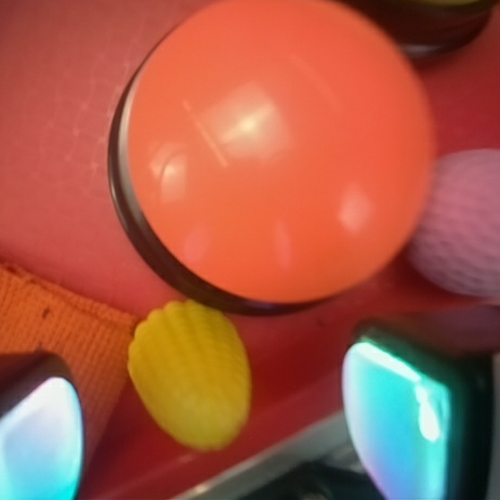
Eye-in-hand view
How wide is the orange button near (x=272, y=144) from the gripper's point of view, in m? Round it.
0.07 meters
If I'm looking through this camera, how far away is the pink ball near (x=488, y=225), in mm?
79 millimeters
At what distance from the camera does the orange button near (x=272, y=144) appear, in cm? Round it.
7 centimeters
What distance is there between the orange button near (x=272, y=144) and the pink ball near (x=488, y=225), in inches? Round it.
2 inches
